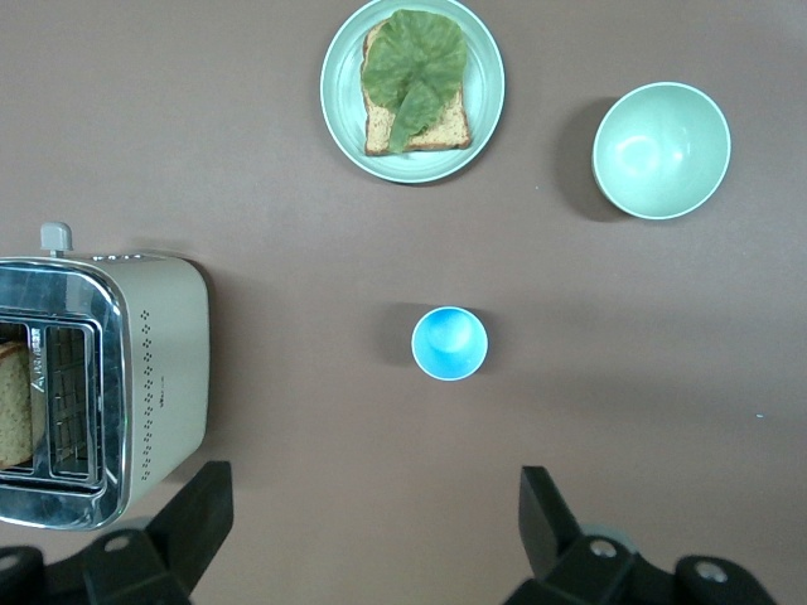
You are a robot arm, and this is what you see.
**What is the lateral distance, with direction, from the gripper tips to the sky-blue cup at (449, 337)?**
0.059 metres to the right, roughly.

**What's the approach-axis offset to the sky-blue cup at (449, 337) from the fingertips?**
Approximately 0.410 metres.

